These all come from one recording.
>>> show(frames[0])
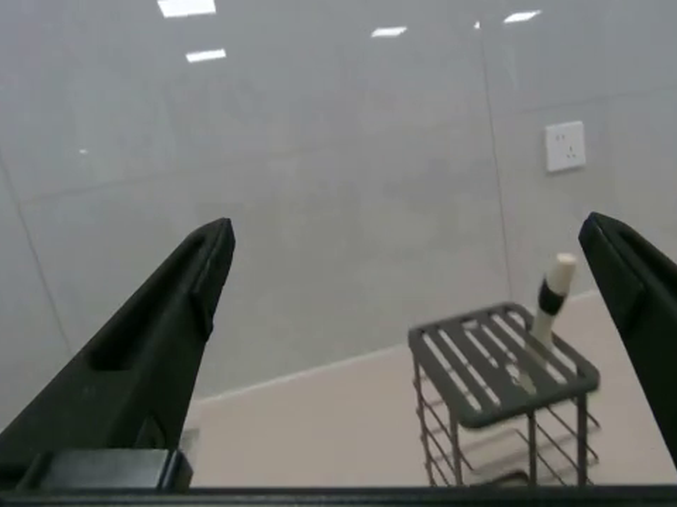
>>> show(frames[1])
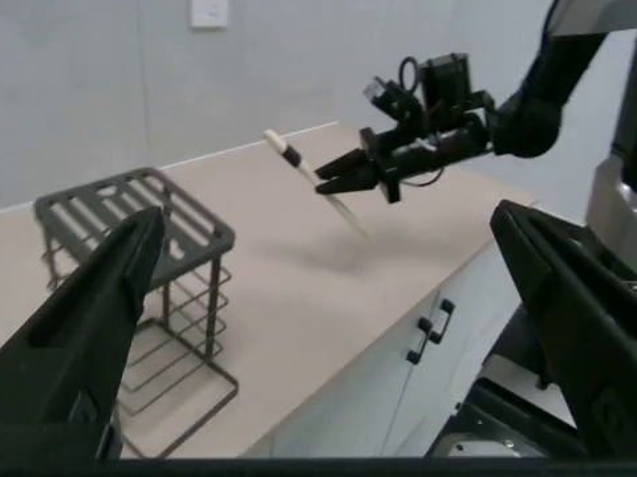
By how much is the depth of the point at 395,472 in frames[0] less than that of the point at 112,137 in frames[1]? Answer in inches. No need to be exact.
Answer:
10 inches
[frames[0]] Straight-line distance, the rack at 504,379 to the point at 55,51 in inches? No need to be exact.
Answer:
approximately 29 inches
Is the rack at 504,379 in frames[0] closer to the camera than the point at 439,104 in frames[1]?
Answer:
yes
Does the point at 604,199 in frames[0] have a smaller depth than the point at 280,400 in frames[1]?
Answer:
no
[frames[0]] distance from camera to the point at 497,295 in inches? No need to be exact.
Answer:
approximately 36 inches
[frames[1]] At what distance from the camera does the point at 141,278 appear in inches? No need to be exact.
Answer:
approximately 4 inches
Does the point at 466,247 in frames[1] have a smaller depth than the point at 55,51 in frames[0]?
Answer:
no
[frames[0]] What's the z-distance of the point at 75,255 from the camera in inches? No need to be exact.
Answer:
approximately 29 inches
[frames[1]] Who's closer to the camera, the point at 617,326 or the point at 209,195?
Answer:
the point at 617,326
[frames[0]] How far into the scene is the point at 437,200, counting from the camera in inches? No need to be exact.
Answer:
approximately 33 inches
